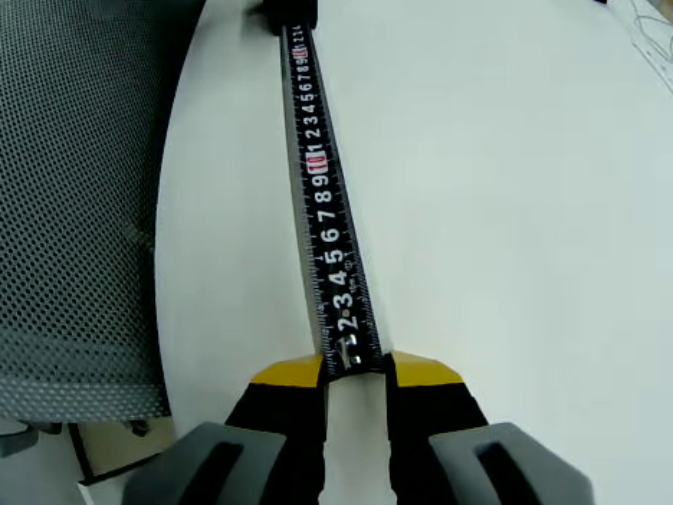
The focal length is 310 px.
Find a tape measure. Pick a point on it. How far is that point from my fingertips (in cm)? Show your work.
Where the fingertips would meet: at (357, 352), depth ≈ 12.5 cm
Tape measure: at (344, 327), depth ≈ 12.0 cm
Forward = object depth - fingertip depth = 12.0 - 12.5 = -0.5 cm
Right of the fingertips ≈ -0.6 cm
Down from the fingertips ≈ -1.4 cm
Distance = √(forward² + right² + down²) = √((-0.5)² + (-0.6)² + (-1.4)²) = 1.6 cm
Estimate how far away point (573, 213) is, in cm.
15.0
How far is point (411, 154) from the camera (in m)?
0.17
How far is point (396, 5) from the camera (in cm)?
23.8
